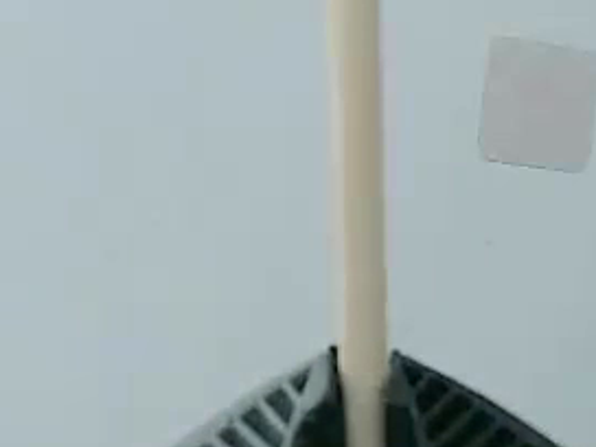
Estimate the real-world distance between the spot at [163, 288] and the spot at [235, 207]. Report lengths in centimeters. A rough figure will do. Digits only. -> 5
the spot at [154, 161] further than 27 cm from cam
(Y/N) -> Y
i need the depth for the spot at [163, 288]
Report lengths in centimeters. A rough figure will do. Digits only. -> 45
